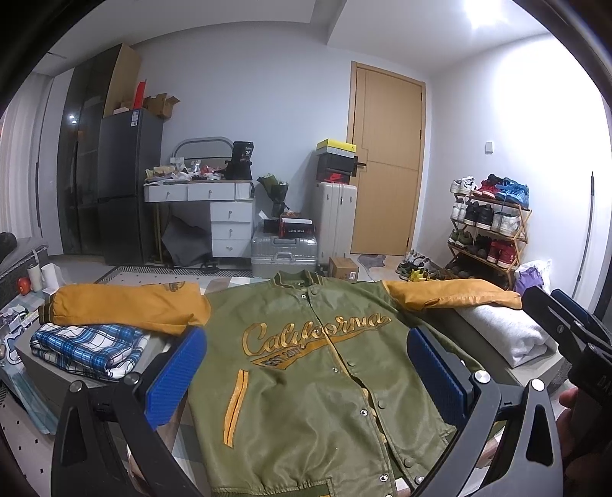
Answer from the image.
**Question:** Find a wooden door and give the pixel.
**Answer:** (386,161)

**Question:** quick q: point (413,276) farther from cam than point (231,434)?
**Answer:** yes

